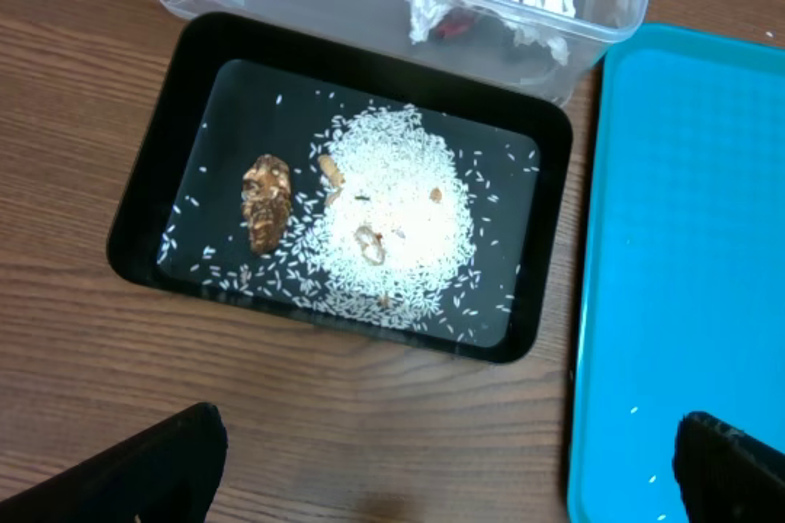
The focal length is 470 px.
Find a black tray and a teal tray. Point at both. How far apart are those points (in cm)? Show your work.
Black tray: pixel (244, 63), depth ~ 34.3 cm
Teal tray: pixel (746, 317), depth ~ 36.8 cm
Offset in the image plane ~ 42.7 cm
Depth offset = 36.8 - 34.3 = 2.5 cm
Straight-line distance = sqrt(offset in the image plane**2 + depth offset**2) = sqrt(42.7**2 + 2.5**2) = 42.8 cm
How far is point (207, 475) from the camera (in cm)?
8.9
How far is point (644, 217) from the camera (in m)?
0.370
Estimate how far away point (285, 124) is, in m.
0.341
